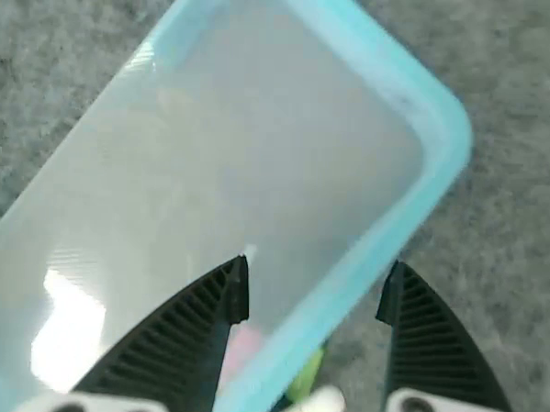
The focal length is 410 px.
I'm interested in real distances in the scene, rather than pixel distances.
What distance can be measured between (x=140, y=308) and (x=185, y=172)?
0.06m

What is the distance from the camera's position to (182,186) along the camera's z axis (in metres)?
0.18

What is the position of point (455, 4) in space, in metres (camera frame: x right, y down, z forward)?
(0.074, -0.083, 0.169)

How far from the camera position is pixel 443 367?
0.286ft

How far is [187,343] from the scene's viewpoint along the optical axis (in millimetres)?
95

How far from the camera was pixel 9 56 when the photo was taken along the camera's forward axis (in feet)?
0.56

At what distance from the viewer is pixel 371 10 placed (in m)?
0.17

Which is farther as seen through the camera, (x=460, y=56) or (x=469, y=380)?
(x=460, y=56)

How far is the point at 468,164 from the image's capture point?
175 mm

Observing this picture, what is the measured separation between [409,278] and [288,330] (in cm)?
7.7

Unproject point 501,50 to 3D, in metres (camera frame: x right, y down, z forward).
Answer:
(0.094, -0.065, 0.170)

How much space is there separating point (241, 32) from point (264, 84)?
0.90 inches

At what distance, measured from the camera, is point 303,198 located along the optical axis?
17.7 centimetres

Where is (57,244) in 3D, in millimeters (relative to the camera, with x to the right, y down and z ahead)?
(-93, 16, 179)

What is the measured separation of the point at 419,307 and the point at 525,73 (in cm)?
12.3

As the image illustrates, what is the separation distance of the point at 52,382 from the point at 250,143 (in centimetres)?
13.6

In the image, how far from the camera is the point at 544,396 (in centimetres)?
18.4

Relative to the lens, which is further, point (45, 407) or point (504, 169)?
point (504, 169)

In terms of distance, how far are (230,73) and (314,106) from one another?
0.04m

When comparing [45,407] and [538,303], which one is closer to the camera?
[45,407]

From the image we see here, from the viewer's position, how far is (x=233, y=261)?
129 millimetres
